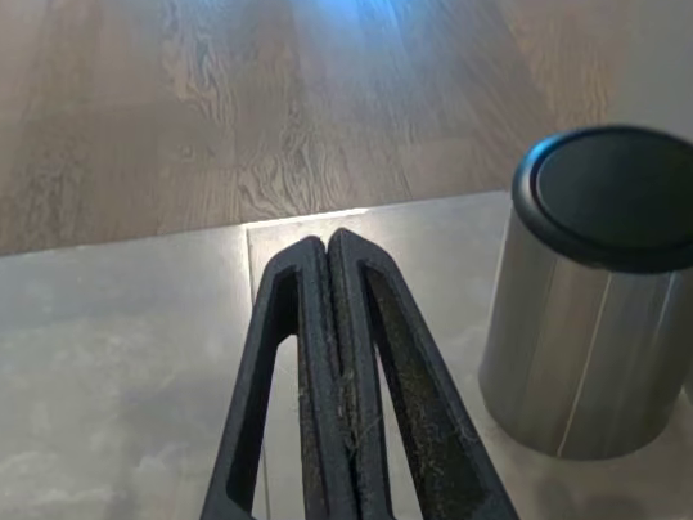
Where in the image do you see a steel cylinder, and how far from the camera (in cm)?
<607, 294>, 74.6 cm
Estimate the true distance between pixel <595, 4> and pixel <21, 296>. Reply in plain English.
Close to 113.3 cm.
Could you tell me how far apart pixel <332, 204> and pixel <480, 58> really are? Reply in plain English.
43.4 cm or so.
